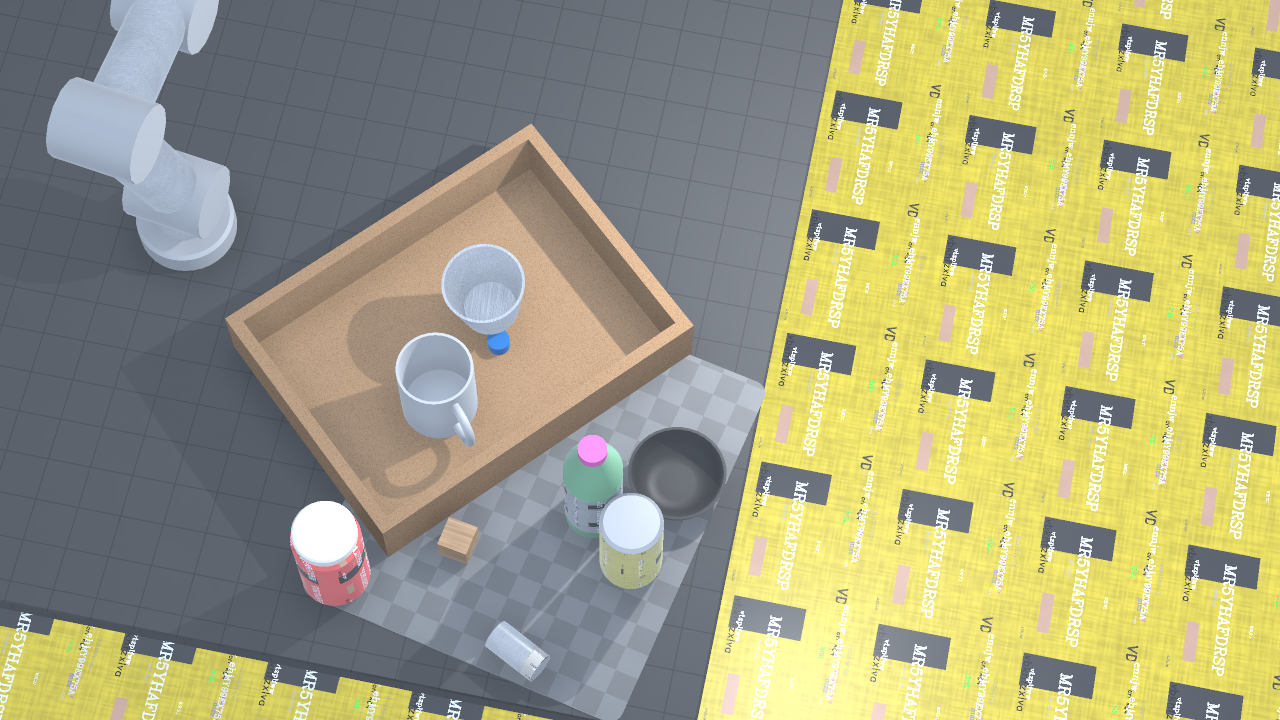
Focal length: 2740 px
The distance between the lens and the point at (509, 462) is 9.5 feet.
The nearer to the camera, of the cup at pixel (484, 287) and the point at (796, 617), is the cup at pixel (484, 287).
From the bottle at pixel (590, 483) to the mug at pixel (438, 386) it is 0.9 feet.
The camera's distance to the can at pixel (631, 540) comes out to 9.1 feet.
